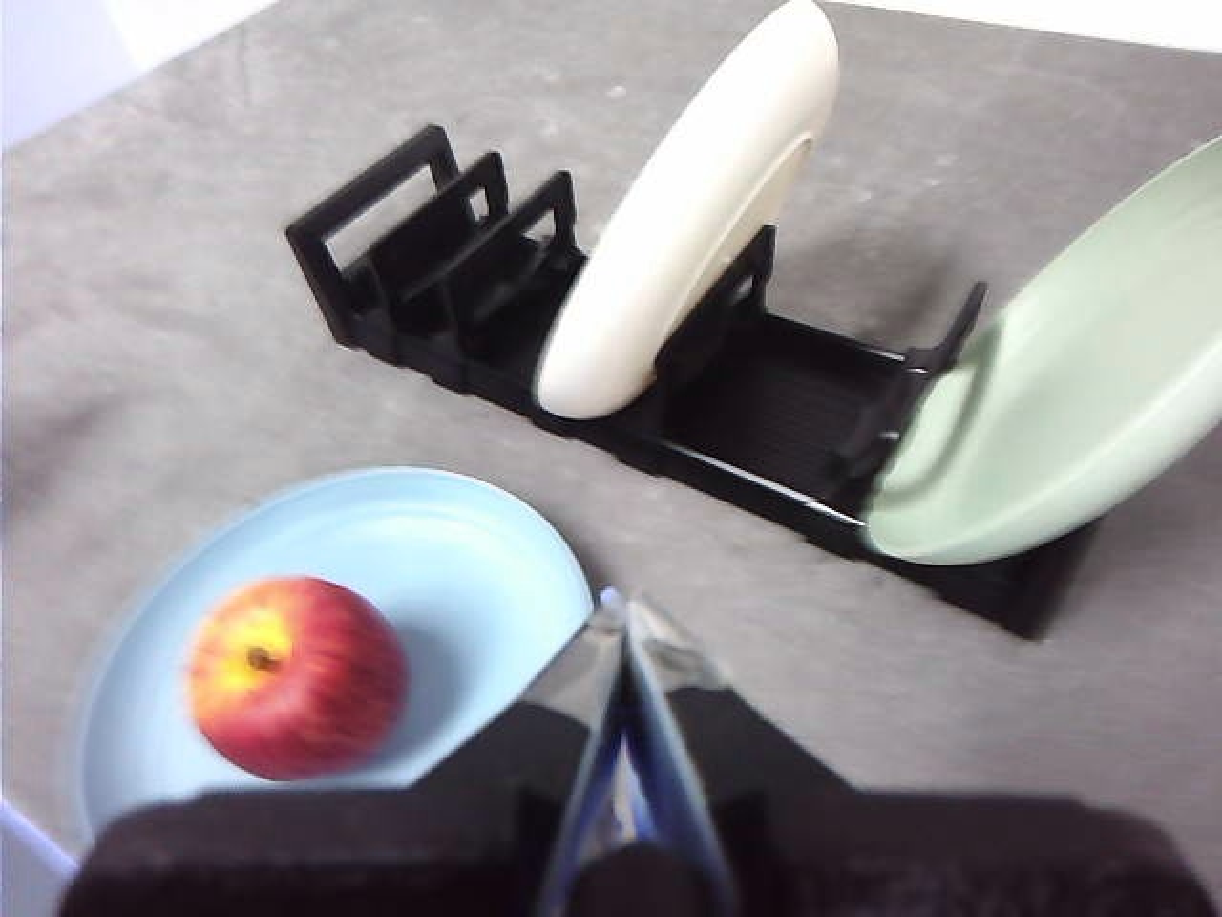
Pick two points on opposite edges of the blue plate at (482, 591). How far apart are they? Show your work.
Physical size ≈ 19.9 cm
Opposite edges: (99, 674), (589, 594)
Size in pixels = sqrt((589 - 99)^2 + (674 - 594)^2) = 496 px
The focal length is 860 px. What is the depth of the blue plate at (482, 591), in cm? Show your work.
Distance from the camera = focal length * physical size / size in pixels = 860 * 19.9 / 496 = 34.5 cm
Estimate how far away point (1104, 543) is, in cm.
36.9
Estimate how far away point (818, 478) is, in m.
0.401
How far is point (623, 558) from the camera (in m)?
0.389
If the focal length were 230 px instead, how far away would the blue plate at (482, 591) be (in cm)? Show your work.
Distance from the camera = focal length * physical size / size in pixels = 230 * 19.9 / 496 = 9.2 cm
